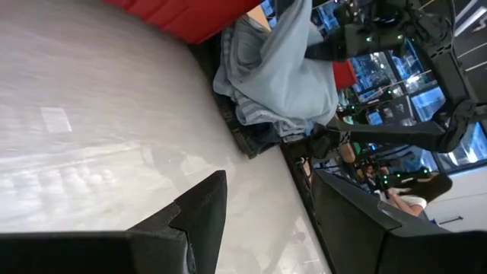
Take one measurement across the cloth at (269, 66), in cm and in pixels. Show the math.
Real size ≈ 22.7 cm
Edges: (257, 23), (290, 134)
Size in pixels = √((290 − 257)² + (134 − 23)²) = 116 px
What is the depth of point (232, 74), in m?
0.439
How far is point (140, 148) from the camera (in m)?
0.300
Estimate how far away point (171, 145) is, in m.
0.348
